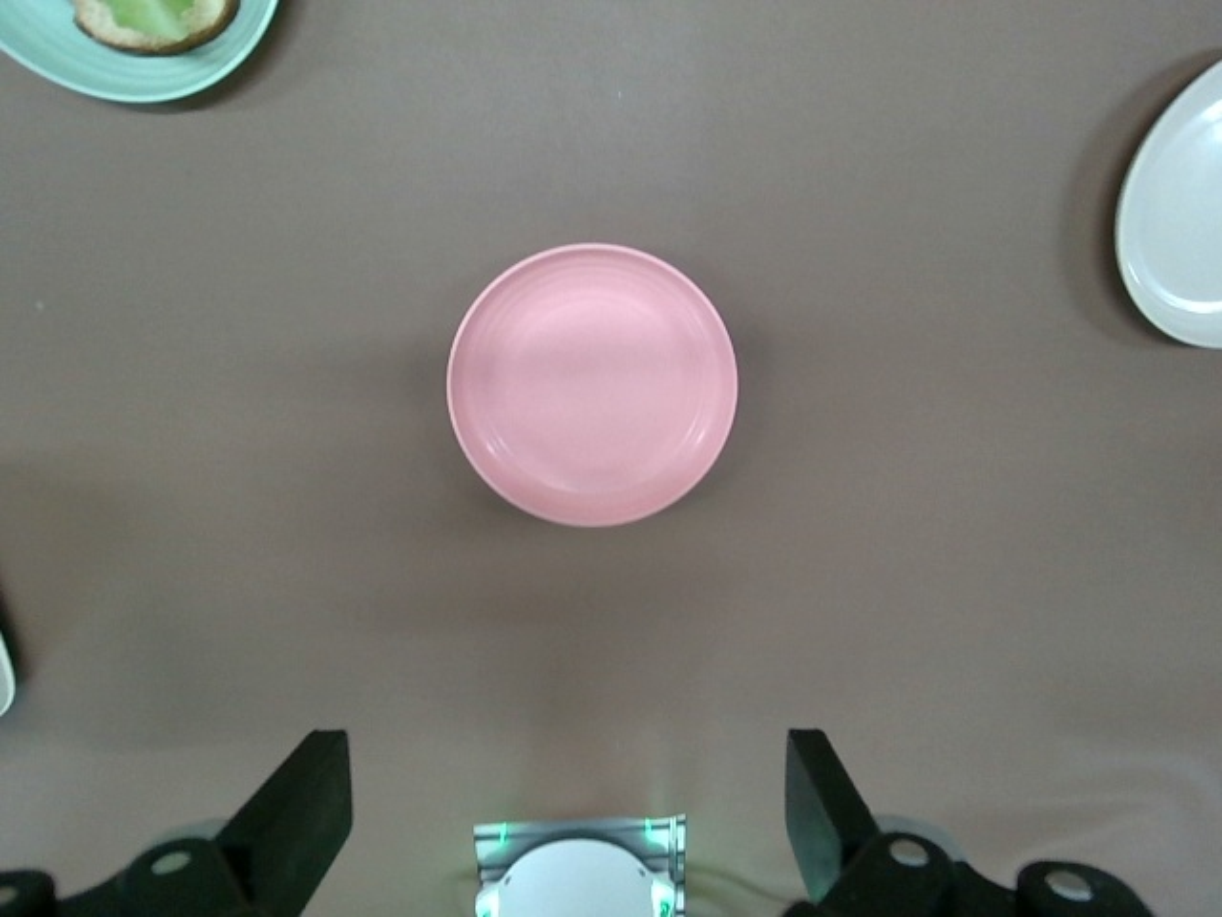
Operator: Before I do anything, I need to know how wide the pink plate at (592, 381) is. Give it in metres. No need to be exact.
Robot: 0.20
